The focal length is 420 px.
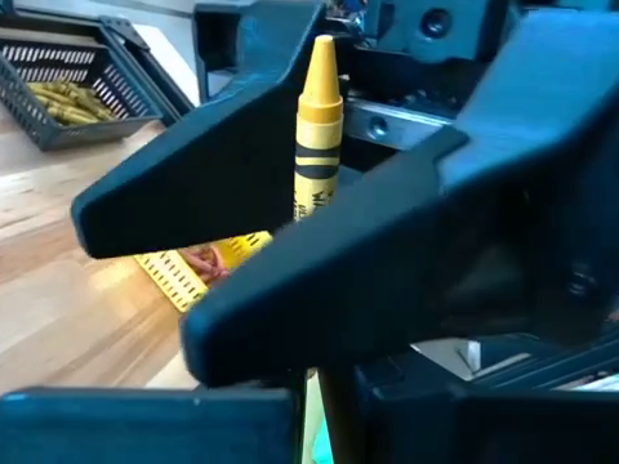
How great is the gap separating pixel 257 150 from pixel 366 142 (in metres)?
0.04

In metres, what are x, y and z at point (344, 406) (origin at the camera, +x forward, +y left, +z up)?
(0.075, -0.006, -0.031)

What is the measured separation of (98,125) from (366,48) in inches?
14.86

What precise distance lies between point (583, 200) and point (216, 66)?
0.13 meters

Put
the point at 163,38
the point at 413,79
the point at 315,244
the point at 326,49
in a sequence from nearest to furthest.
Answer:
the point at 315,244, the point at 326,49, the point at 413,79, the point at 163,38

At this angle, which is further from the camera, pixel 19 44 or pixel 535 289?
pixel 19 44

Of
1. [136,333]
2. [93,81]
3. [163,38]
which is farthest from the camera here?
[163,38]

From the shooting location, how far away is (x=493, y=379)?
55.8cm

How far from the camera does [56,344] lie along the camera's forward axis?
303 mm

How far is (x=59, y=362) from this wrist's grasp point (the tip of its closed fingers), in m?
0.28

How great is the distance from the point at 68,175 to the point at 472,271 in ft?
1.40

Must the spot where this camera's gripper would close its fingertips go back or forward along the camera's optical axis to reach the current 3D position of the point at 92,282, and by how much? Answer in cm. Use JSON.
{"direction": "forward", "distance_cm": 24.6}

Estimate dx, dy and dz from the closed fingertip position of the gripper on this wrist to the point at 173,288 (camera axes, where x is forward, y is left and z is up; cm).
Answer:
(29.1, 13.4, -3.5)

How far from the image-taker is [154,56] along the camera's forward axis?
0.65 metres

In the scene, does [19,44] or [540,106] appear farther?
[19,44]

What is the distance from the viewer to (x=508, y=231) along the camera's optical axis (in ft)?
0.27

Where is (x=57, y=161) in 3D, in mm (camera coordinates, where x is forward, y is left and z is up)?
(400, 255, 71)

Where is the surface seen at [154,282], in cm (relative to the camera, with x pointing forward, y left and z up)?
(40.8, 15.7, -5.1)

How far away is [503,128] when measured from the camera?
0.229ft

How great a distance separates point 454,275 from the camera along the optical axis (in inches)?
2.86

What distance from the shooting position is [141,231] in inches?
3.04

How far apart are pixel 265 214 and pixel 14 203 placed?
33.7 cm

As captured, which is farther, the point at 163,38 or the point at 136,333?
the point at 163,38

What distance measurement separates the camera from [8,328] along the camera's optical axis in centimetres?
28.3

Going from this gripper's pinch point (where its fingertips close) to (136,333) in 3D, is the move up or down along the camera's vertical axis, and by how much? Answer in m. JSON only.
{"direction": "down", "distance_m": 0.071}

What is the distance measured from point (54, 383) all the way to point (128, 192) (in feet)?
0.95

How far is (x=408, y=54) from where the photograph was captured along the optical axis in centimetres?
11.0
